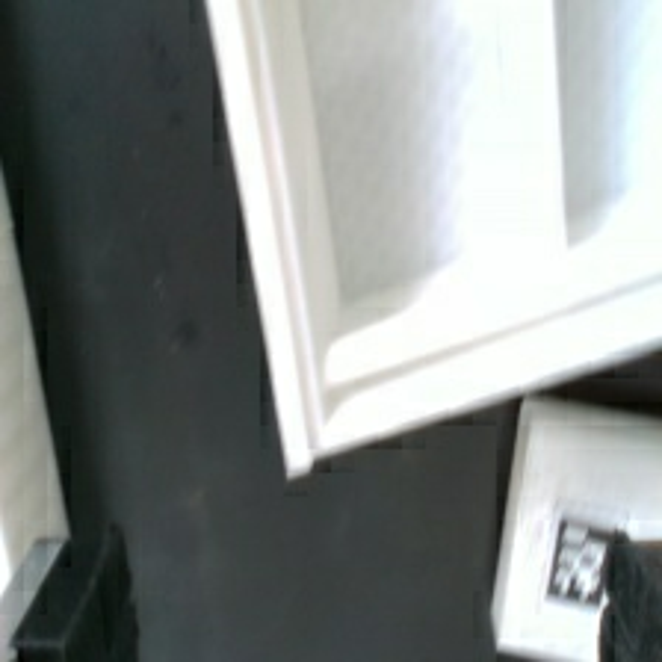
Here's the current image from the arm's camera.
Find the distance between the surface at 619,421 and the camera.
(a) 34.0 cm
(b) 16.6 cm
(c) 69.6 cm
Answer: (b)
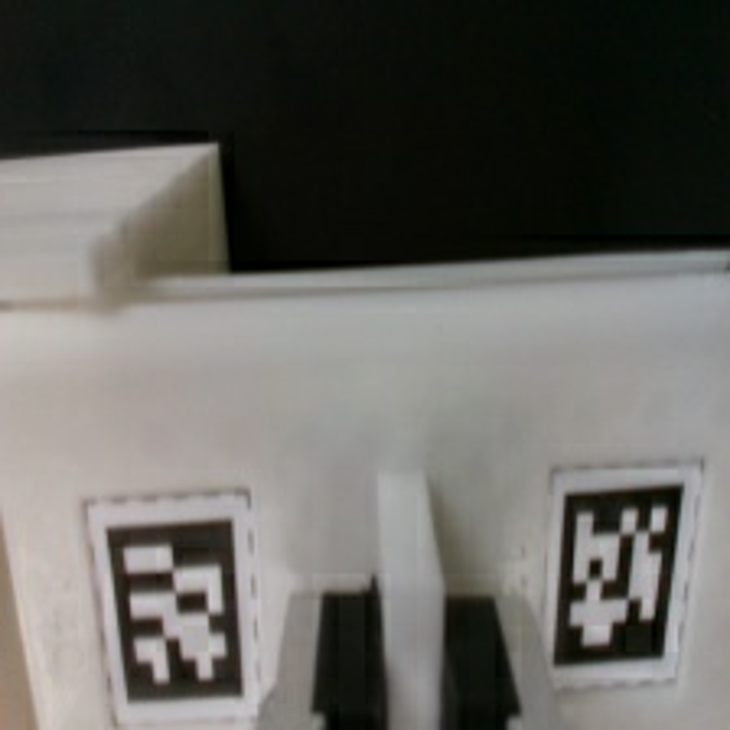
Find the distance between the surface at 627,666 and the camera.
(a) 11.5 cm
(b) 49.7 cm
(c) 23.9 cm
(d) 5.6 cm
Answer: (a)
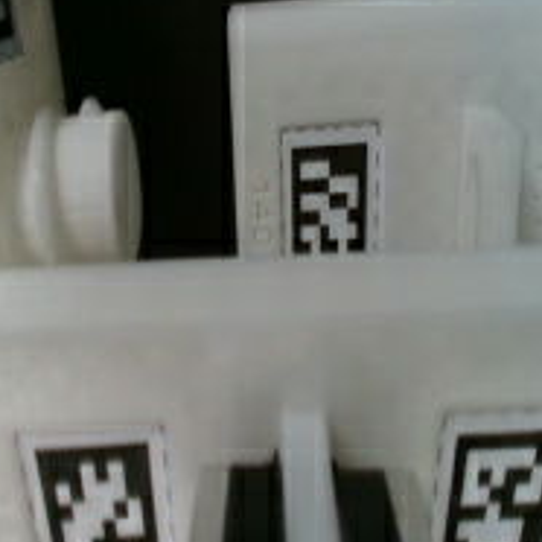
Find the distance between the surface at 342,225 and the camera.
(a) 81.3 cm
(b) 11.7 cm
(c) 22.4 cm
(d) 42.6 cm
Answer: (b)
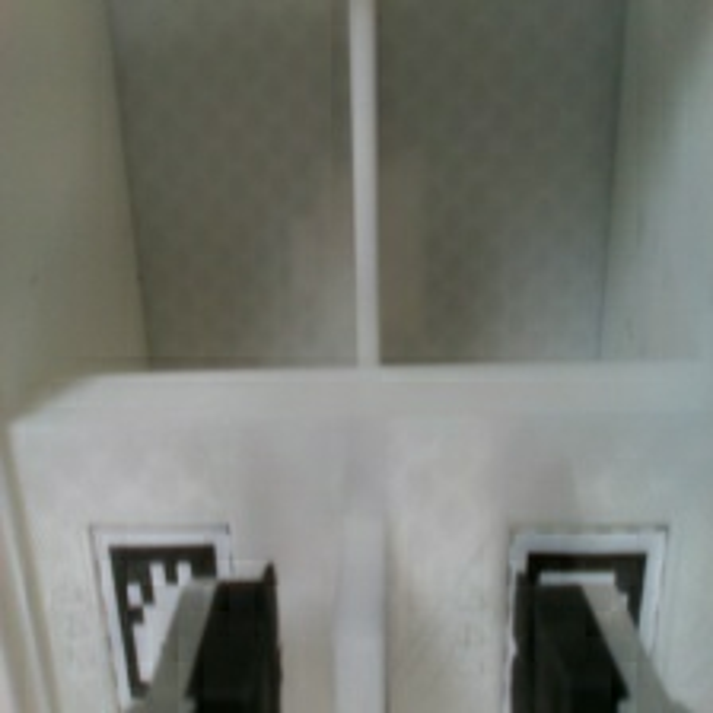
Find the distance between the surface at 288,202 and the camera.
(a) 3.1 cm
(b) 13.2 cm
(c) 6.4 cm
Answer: (b)
